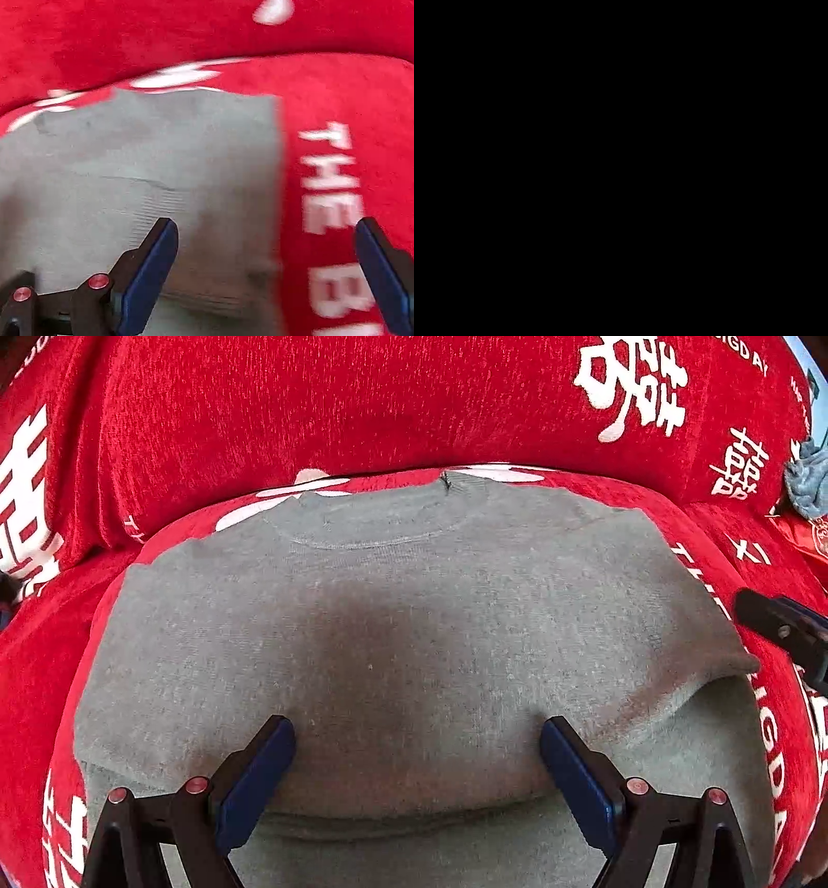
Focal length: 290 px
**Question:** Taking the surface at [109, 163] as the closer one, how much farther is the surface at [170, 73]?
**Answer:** about 9.4 centimeters

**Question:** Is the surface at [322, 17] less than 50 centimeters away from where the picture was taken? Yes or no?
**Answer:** yes

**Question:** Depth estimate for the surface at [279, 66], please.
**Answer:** about 30.7 centimeters

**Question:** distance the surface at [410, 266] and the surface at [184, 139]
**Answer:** about 19.5 centimeters

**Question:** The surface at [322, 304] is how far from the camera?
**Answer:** about 14.2 centimeters

